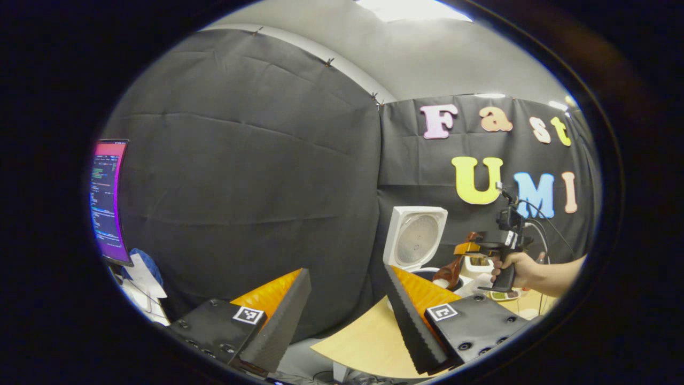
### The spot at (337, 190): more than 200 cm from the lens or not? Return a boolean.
False

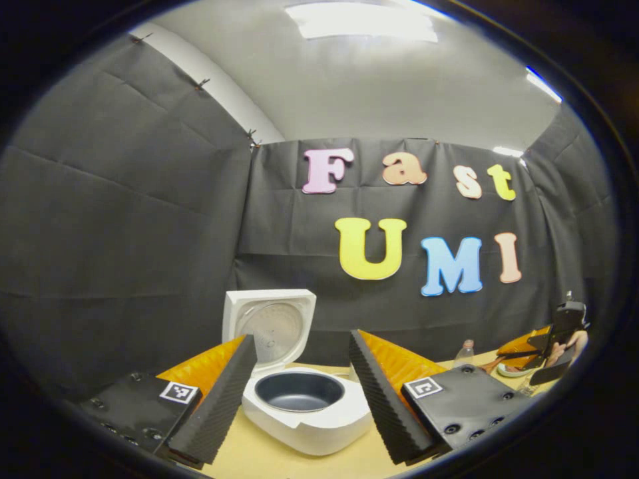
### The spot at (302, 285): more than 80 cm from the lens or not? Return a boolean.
True

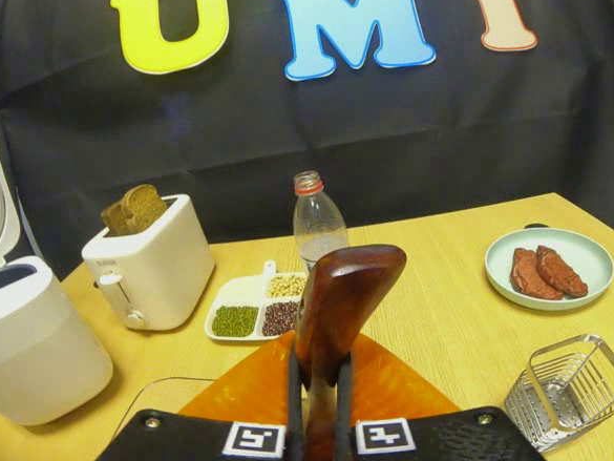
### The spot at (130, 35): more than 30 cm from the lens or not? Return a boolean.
True

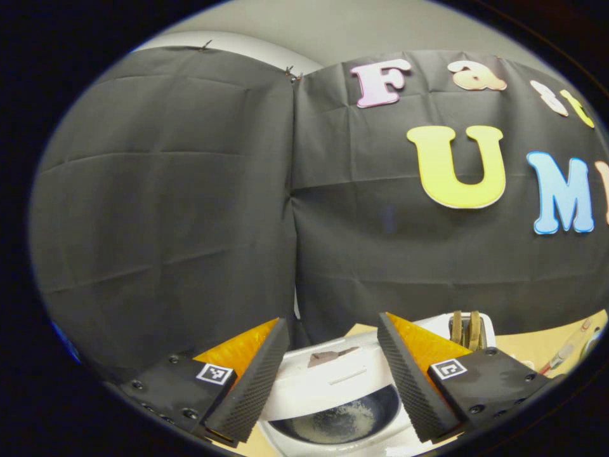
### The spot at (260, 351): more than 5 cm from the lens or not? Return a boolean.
True

